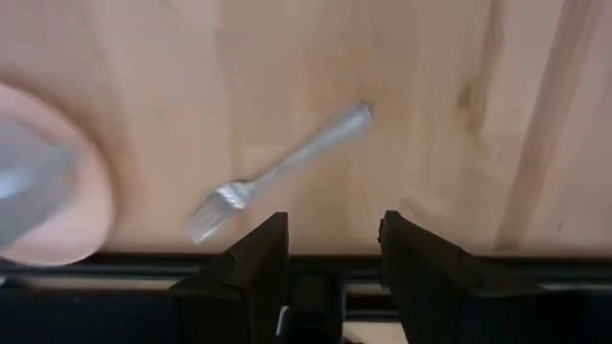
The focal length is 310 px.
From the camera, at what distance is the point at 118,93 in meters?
0.25

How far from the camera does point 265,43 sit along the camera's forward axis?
0.23m

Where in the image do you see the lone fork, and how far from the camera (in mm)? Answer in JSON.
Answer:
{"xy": [273, 174], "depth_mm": 277}

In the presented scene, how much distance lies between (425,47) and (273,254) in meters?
0.21

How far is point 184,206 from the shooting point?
29.6 cm

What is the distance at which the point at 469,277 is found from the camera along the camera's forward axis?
6.2 cm

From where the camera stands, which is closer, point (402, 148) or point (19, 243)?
point (402, 148)

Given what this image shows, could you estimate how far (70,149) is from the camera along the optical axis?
0.837 ft

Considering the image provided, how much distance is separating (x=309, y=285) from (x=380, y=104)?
0.557 ft

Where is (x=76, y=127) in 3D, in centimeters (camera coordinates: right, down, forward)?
(-19.8, -4.1, 26.2)

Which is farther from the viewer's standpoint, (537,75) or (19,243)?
(19,243)

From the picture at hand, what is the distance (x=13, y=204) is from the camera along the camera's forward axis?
22.6 centimetres

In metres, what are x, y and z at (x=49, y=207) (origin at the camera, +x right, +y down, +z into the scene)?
(-0.222, 0.028, 0.263)

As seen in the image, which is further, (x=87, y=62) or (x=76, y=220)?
(x=76, y=220)

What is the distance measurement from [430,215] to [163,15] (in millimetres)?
276

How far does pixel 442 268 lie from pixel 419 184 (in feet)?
0.72

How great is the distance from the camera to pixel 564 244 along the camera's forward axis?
0.29 metres

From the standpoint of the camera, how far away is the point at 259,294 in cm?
6.6
